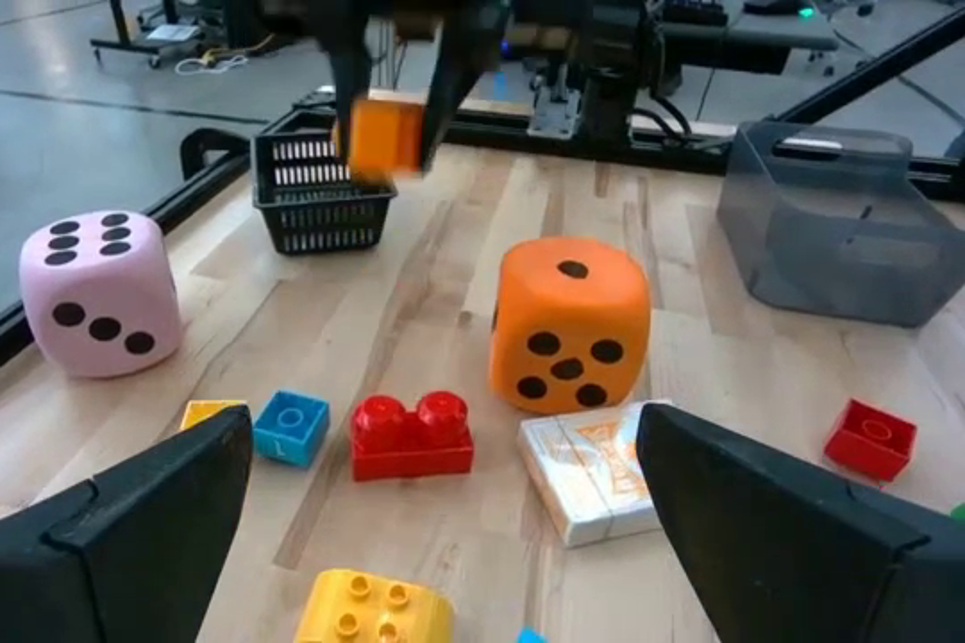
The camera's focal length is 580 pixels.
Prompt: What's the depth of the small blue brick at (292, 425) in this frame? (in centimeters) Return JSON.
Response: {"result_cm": 30.7}

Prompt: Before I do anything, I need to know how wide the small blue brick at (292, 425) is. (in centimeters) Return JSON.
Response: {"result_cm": 3.5}

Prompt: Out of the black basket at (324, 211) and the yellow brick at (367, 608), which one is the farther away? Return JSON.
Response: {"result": "black basket"}

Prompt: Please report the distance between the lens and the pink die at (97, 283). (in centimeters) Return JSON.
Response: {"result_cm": 32.4}

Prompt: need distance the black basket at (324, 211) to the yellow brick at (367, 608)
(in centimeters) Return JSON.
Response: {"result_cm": 30.6}

